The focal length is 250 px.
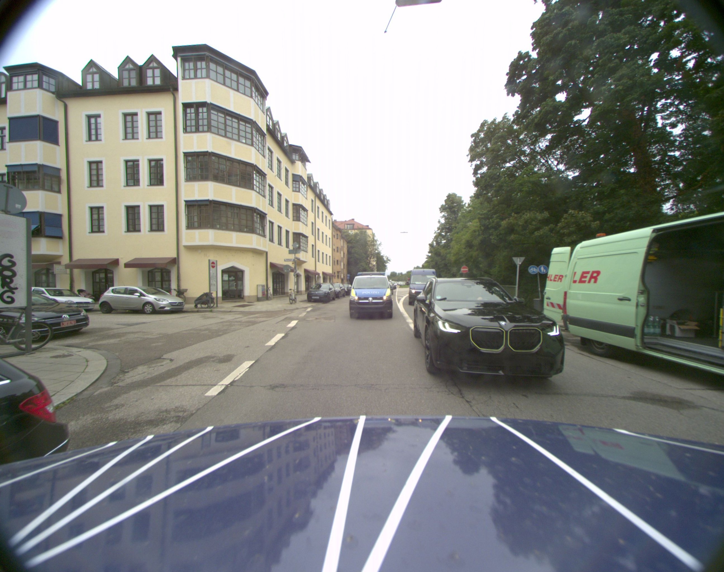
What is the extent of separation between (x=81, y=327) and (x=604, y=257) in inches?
552

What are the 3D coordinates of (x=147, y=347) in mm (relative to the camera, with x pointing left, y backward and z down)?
(5922, -6973, 1597)

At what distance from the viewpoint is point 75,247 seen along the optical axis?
18039mm

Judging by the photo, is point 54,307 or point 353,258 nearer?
point 54,307

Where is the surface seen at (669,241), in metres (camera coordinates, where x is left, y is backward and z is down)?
(-5.37, -4.46, -0.82)

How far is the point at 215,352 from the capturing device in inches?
251

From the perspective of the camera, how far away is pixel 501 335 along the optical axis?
3.58 meters

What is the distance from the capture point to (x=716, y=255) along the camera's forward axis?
4.47 m

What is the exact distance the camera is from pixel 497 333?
3590 millimetres

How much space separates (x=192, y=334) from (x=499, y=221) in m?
19.4

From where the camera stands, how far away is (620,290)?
4765 millimetres

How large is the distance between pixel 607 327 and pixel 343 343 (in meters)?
5.78

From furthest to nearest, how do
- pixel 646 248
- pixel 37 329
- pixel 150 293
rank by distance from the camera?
pixel 150 293
pixel 37 329
pixel 646 248

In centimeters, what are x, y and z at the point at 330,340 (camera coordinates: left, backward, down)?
(98, -754, 152)

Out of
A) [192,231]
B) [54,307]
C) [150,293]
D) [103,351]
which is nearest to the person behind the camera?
[103,351]

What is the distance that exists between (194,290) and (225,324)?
9259 mm

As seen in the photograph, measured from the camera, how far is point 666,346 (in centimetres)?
448

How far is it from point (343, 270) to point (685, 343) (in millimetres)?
60004

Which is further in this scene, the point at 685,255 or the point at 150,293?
the point at 150,293

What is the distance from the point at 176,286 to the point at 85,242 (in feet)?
24.3

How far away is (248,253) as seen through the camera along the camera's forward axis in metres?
18.7

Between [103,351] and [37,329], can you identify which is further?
[103,351]

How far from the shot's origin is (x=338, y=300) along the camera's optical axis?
78.0 ft
